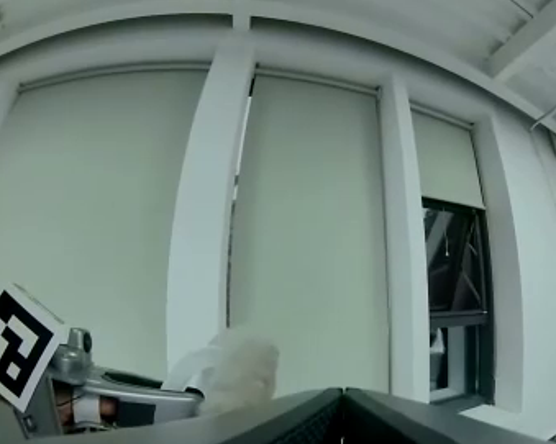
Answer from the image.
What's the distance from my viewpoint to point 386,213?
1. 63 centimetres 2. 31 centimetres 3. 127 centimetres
3. 127 centimetres
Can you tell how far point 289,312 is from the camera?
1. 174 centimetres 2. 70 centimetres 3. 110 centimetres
3. 110 centimetres
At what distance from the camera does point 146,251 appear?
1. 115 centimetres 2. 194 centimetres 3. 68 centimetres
1. 115 centimetres
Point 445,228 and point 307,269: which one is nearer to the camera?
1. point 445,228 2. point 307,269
2. point 307,269
